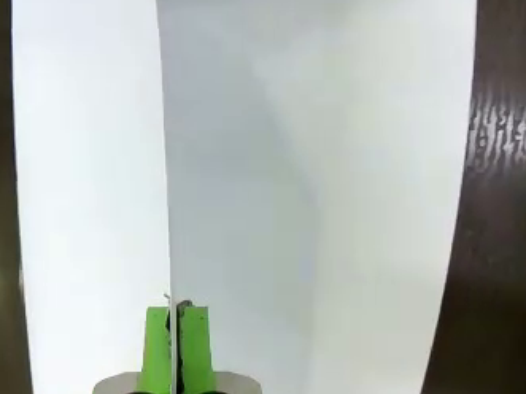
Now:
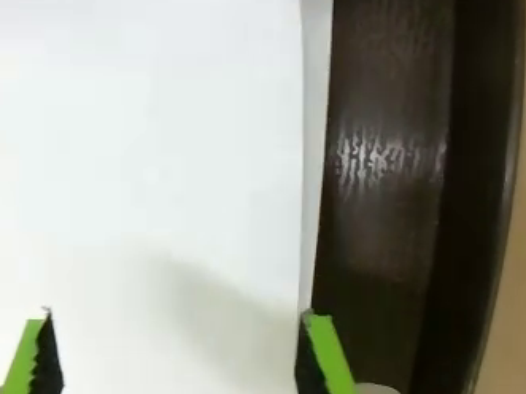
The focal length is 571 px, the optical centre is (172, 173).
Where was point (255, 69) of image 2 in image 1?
[393, 24]
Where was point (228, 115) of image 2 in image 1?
[363, 74]
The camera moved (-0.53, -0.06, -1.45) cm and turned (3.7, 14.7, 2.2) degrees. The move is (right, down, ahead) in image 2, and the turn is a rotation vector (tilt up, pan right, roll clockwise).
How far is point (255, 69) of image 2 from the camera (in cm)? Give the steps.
In image 1: (393, 24)
Lens distortion: too large to triangulate
Depth by eye ≈ 17.8 cm
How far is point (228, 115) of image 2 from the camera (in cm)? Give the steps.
In image 1: (363, 74)
Lens distortion: too large to triangulate
Depth by eye ≈ 18.4 cm
